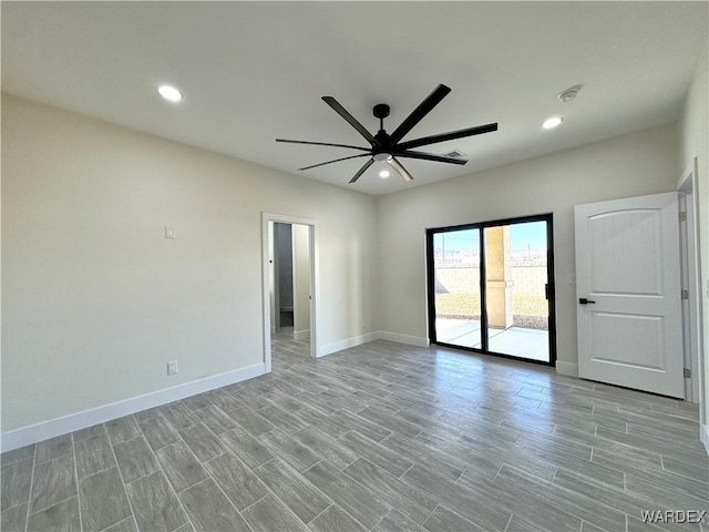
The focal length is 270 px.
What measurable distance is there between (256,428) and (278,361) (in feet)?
5.99

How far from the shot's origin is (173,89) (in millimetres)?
2178

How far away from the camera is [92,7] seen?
1.50 metres

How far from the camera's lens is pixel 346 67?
77.9 inches

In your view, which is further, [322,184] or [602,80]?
[322,184]

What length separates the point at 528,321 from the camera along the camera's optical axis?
4.22 metres

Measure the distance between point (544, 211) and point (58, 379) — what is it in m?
5.53

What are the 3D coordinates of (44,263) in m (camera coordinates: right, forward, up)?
(-2.62, 2.32, 0.02)

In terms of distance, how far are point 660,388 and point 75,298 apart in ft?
18.9

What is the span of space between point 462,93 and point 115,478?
3877mm

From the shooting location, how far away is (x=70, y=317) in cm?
242

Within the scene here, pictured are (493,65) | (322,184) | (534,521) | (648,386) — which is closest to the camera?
(534,521)

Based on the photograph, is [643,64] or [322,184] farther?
[322,184]

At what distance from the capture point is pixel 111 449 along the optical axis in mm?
2168

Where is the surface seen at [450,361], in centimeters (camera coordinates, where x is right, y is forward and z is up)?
(141, 403, -141)

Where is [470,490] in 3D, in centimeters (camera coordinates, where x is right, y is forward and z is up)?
(72, 170, -139)

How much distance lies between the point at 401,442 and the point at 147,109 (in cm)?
358

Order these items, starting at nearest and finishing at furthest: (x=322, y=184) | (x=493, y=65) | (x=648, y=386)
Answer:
(x=493, y=65)
(x=648, y=386)
(x=322, y=184)

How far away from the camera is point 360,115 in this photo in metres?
2.60

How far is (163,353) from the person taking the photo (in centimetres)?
292

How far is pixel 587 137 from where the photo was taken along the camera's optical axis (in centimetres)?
315

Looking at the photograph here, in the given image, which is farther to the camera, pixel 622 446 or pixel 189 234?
pixel 189 234

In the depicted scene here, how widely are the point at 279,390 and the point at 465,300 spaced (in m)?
3.28
